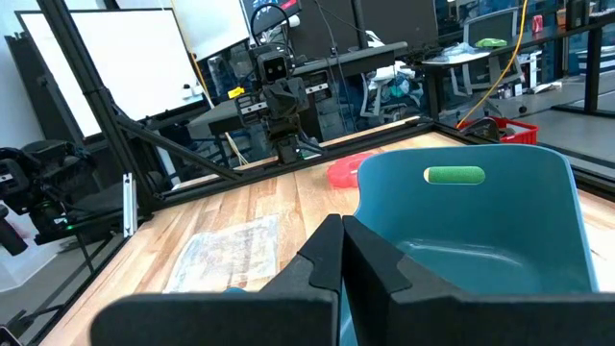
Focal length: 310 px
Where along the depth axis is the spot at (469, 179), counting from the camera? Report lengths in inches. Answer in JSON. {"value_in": 12.3}
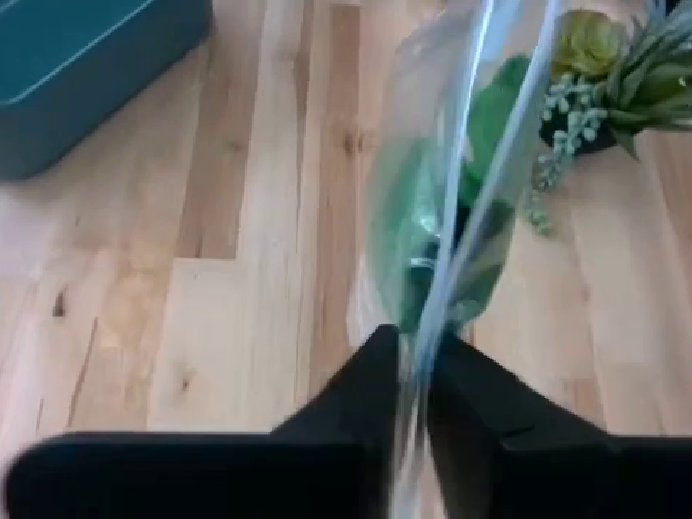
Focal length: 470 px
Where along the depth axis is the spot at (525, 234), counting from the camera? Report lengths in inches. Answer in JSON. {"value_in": 14.6}
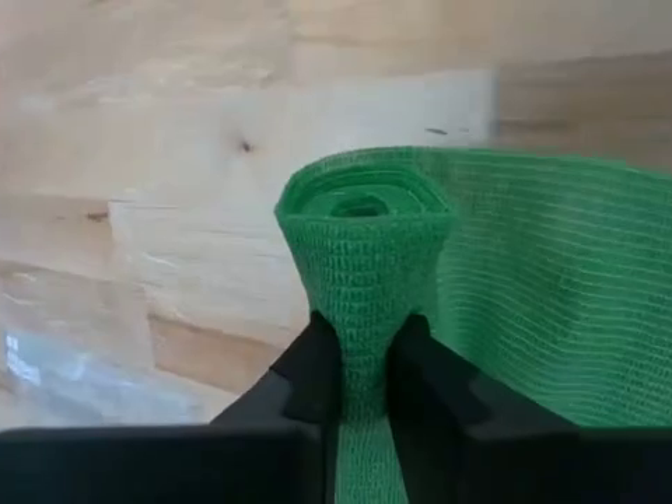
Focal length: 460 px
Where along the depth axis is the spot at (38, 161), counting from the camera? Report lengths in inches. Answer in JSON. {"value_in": 9.4}
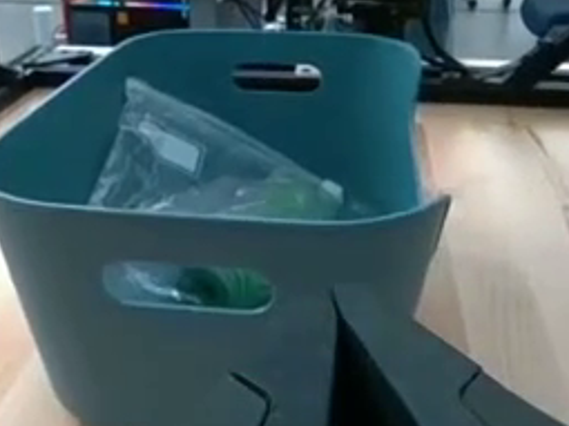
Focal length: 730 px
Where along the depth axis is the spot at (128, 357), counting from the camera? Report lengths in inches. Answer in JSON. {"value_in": 11.3}
